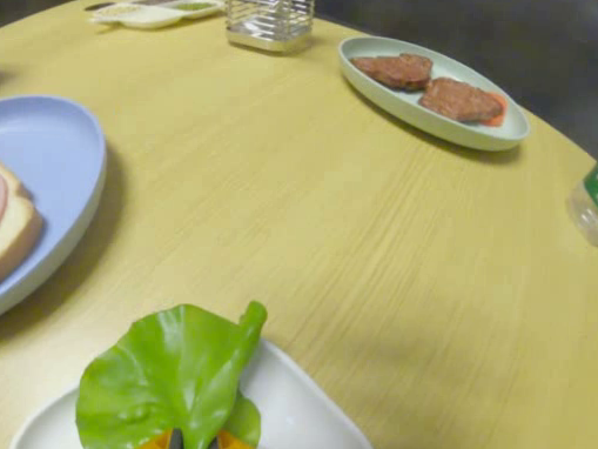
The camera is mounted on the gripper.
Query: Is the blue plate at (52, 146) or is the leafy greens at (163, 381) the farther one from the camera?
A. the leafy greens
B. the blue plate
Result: B.
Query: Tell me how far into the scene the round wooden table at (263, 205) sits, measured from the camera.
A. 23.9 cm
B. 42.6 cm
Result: A.
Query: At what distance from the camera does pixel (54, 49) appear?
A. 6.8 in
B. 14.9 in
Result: B.
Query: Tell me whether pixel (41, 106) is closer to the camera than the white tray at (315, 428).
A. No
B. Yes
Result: A.
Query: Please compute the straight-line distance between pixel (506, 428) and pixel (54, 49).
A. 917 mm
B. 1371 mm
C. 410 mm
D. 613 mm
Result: D.
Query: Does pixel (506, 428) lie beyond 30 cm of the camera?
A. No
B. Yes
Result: A.
